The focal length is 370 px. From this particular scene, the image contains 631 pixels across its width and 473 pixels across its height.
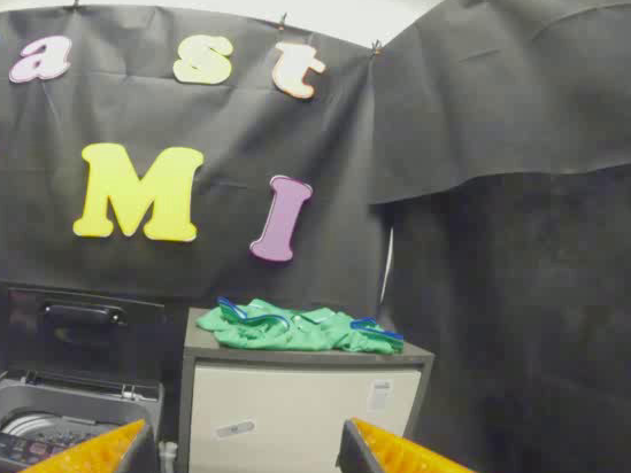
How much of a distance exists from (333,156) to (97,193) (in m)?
0.794

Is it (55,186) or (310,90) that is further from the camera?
(310,90)

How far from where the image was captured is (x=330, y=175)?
1268 mm

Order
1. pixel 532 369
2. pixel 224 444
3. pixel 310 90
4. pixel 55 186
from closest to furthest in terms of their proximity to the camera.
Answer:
pixel 224 444
pixel 532 369
pixel 55 186
pixel 310 90

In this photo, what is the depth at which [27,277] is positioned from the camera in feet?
2.831

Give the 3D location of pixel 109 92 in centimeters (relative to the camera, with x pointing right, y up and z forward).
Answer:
(-62.2, 55.9, 96.6)

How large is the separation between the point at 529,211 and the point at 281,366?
700 millimetres

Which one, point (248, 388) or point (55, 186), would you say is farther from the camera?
point (55, 186)

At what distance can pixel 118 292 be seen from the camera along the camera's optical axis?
979mm

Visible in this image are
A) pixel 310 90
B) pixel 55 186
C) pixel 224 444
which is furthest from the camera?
pixel 310 90

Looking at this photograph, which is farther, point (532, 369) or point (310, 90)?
point (310, 90)

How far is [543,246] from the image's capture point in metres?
0.743

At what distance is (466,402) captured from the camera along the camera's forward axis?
874 millimetres

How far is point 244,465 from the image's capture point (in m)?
0.487

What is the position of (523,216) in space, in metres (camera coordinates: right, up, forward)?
(0.512, 0.073, 0.801)

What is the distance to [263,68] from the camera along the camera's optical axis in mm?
1180

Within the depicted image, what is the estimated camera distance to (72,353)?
2.942 ft

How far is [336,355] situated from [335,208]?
80.5 cm

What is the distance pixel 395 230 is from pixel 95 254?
996 millimetres

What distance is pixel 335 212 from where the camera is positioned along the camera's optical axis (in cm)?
126.1

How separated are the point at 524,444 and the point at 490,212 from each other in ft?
2.239

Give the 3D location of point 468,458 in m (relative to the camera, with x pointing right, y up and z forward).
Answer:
(0.471, -0.686, 0.796)

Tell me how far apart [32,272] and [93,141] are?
0.500m
